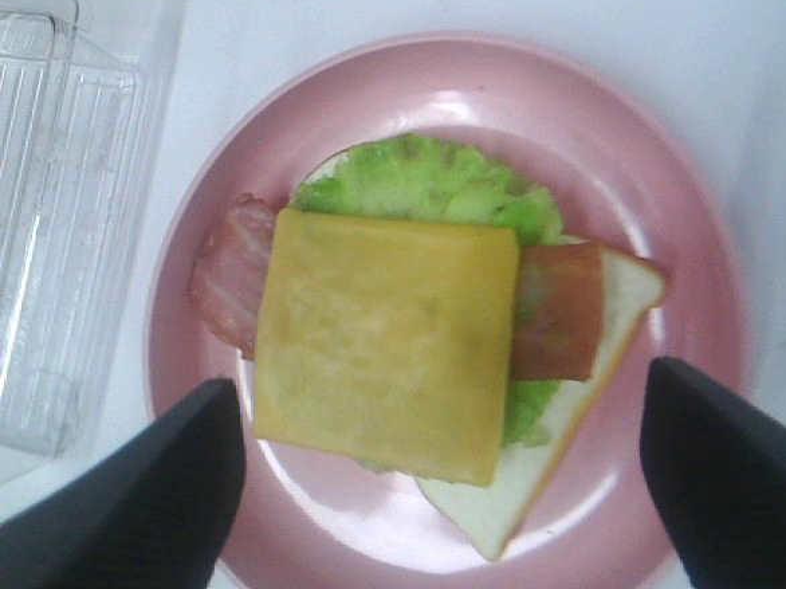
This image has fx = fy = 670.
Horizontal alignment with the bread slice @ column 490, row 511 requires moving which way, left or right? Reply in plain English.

To center on the bread slice @ column 490, row 511, the arm must translate right.

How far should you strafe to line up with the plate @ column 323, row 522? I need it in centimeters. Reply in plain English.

In the left-right direction, the plate @ column 323, row 522 is displaced from the claw by 3.7 centimeters left.

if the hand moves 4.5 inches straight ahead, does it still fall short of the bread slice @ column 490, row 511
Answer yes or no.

No.

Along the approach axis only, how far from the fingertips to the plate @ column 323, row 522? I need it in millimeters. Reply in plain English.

The axial distance from the jaws to the plate @ column 323, row 522 is 98 millimeters.

